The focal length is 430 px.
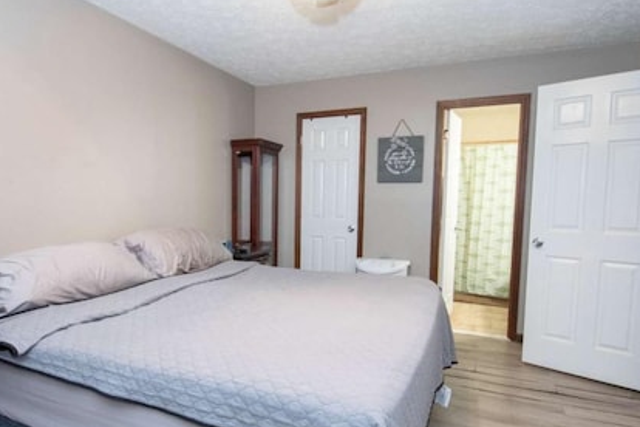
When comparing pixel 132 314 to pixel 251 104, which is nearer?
pixel 132 314

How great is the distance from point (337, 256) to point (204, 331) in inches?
119

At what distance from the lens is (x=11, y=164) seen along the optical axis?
2.11 m

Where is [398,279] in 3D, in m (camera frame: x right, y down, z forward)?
(0.50, 0.44, 2.96)

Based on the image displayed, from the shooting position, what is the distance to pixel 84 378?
1.40 meters

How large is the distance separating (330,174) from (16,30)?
122 inches

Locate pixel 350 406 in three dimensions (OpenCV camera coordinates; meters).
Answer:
(0.07, 0.53, 1.18)

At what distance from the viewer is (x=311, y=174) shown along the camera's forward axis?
4685 millimetres

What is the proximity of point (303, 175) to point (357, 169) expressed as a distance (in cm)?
59

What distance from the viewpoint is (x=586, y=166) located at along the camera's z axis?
339cm

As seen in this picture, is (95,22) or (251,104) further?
(251,104)

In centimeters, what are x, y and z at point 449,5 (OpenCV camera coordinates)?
(79, -132, 293)

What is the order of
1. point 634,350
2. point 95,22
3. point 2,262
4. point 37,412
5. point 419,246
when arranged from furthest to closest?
point 419,246 → point 634,350 → point 95,22 → point 2,262 → point 37,412

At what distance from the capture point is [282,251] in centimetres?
485

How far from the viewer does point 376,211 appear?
4.49m

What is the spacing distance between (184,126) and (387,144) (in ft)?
6.56

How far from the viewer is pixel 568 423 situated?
2678 millimetres

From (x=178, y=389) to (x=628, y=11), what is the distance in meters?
3.64

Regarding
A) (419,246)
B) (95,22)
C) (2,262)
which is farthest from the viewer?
(419,246)

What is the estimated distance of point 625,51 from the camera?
3.91m

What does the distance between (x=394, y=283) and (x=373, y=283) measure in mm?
137

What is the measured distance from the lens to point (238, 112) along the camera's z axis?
14.7 feet

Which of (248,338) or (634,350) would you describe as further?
(634,350)
